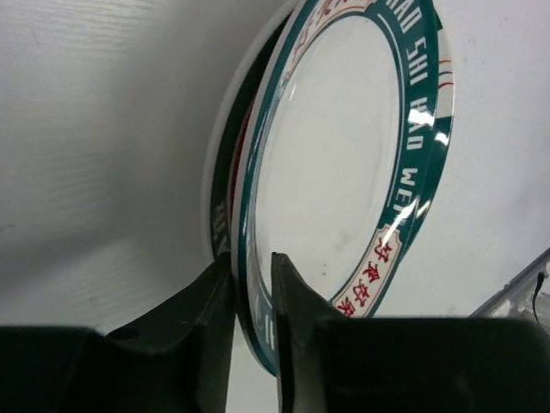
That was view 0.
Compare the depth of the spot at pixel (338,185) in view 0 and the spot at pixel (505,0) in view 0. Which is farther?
The spot at pixel (505,0) in view 0.
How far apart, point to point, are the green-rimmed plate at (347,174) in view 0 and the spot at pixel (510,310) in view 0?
606 millimetres.
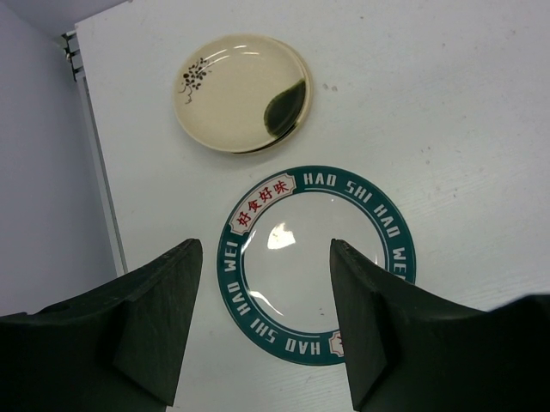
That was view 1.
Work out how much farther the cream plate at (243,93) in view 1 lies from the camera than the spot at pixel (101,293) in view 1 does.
303 millimetres.
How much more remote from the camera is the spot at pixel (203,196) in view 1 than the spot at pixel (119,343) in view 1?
324 millimetres.
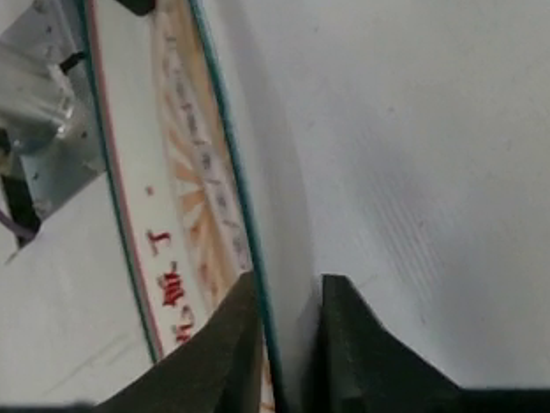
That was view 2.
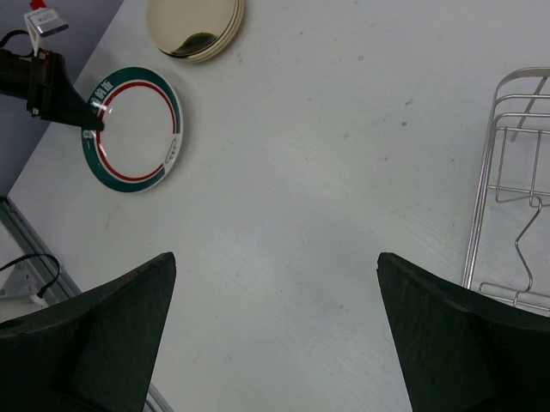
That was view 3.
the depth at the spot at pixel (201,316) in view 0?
84 millimetres.
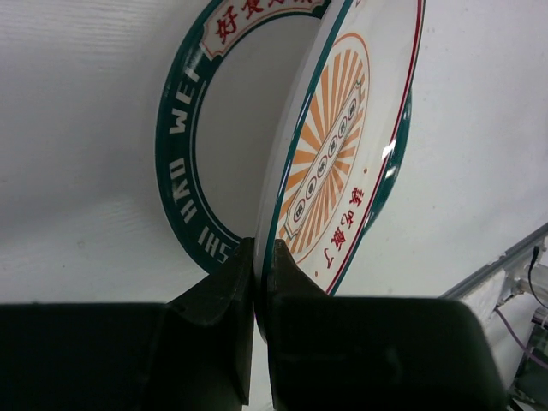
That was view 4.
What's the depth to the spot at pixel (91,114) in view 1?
453 millimetres.
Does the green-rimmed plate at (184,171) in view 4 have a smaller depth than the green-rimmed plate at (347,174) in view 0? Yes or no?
Yes.
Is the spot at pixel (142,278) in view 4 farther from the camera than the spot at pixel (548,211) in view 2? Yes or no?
No.
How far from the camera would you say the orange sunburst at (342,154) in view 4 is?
213 millimetres.
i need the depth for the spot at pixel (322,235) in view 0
241 millimetres.
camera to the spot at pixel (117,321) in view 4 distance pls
33 millimetres.
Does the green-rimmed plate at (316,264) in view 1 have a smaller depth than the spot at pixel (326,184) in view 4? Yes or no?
No.
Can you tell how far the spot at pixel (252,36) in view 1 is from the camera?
393 millimetres.
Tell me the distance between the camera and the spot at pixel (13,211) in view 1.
333 millimetres.
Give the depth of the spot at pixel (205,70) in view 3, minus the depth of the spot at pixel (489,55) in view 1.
154 millimetres.
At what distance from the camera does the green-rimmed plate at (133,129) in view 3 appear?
559 millimetres.
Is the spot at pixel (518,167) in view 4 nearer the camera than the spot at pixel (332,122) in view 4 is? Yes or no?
No.
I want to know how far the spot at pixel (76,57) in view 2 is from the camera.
571 millimetres.
